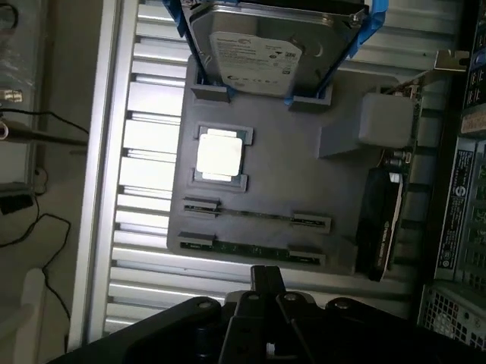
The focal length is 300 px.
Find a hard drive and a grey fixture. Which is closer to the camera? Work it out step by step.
Hard drive: at (265, 45), depth ≈ 19.1 cm
Grey fixture: at (304, 177), depth ≈ 30.3 cm
Compare the depths: 19.1 < 30.3
Closer to the camera: hard drive
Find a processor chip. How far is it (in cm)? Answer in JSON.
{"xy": [220, 156], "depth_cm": 29.0}
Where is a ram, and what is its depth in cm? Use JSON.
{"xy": [247, 251], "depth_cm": 30.6}
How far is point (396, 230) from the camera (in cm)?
23.2
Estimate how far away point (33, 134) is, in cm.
44.6
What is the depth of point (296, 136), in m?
0.30
